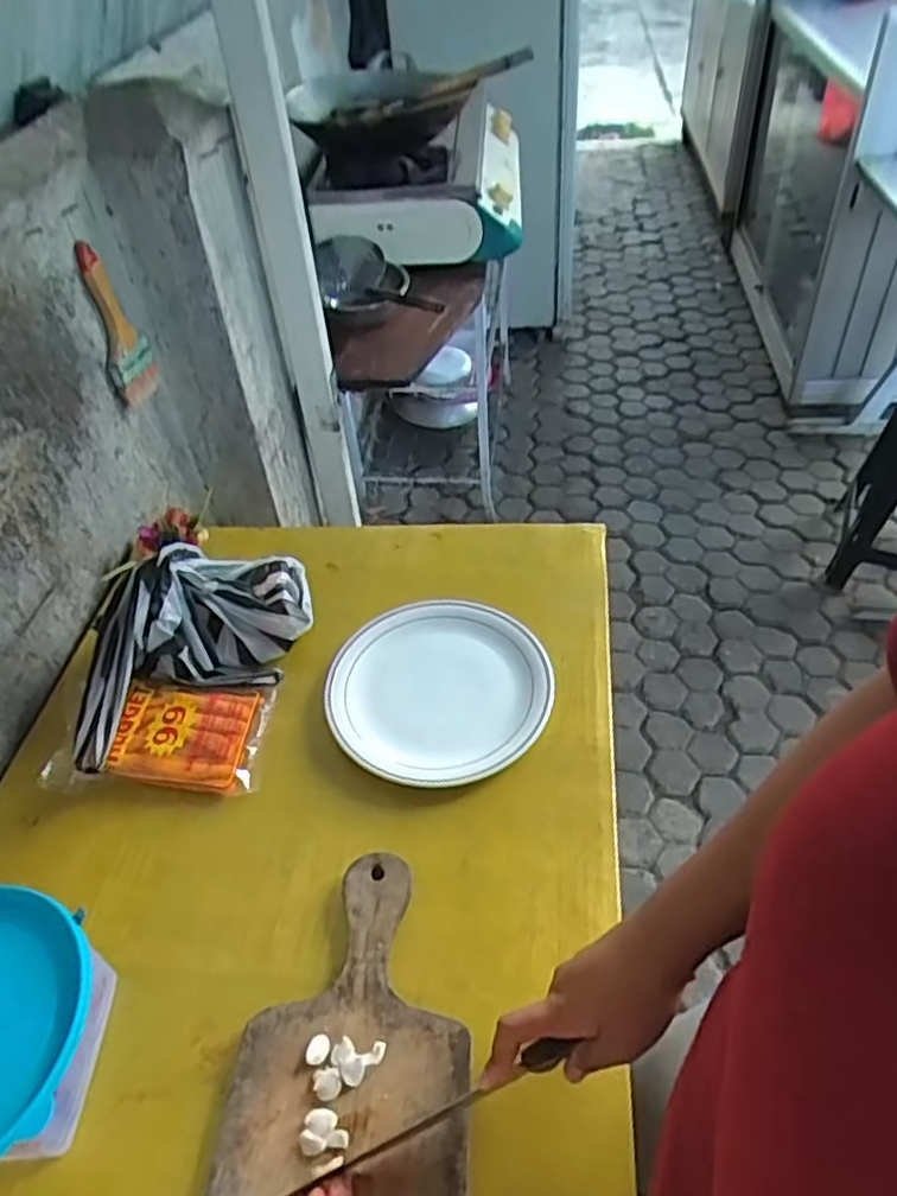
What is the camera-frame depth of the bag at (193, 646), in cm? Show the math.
Edges: (78, 710), (311, 594)
Physical size across the view ~ 26.4 cm
Size in the image = sqrt((311 - 78)**2 + (710 - 594)**2) = 260 px
Focal length ~ 770 px
Distance from the camera = focal length * physical size / size in the image = 770 * 26.4 / 260 = 78.2 cm
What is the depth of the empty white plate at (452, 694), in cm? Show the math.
Edges: (322, 694), (555, 694)
Physical size across the view ~ 23.0 cm
Size in the image = 555 - 322 = 233 px
Distance from the camera = focal length * physical size / size in the image = 770 * 23.0 / 233 = 76.0 cm
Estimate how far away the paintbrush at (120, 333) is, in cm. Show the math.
Edges: (85, 241), (134, 407)
Physical size across the view ~ 21.1 cm
Size in the image = sqrt((134 - 85)**2 + (407 - 241)**2) = 173 px
Distance from the camera = focal length * physical size / size in the image = 770 * 21.1 / 173 = 93.9 cm
